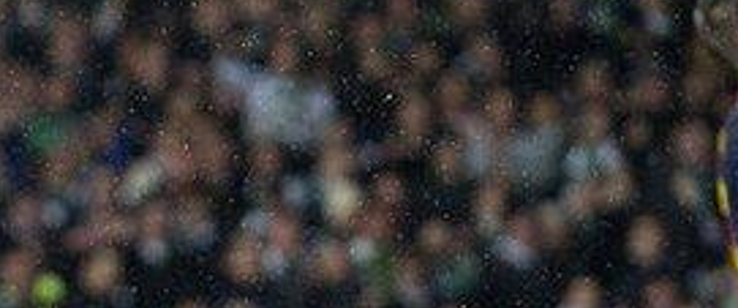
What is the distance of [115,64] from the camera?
3287 cm

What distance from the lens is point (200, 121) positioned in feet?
102

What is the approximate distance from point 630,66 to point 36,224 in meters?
2.96

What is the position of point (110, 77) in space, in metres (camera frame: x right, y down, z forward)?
(-1.33, -0.39, 32.71)

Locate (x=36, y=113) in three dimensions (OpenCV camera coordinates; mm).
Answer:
(-1697, -209, 32551)

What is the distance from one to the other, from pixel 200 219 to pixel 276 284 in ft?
2.33

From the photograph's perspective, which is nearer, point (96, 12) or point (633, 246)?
point (633, 246)

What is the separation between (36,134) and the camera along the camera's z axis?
3239 centimetres

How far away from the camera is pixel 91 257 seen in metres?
29.6

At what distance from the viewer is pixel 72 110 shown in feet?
106

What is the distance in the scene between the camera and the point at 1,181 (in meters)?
31.8

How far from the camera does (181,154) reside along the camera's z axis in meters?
31.0

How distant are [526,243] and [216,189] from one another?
8.56ft

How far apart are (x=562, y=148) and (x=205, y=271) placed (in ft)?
5.75

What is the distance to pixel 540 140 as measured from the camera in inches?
1172

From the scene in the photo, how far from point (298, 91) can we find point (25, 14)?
2.94m

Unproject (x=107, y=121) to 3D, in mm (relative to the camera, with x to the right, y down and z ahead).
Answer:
(-1312, -164, 31992)

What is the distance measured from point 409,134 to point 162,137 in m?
1.63

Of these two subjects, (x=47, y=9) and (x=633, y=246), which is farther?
(x=47, y=9)

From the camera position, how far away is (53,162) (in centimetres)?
3161
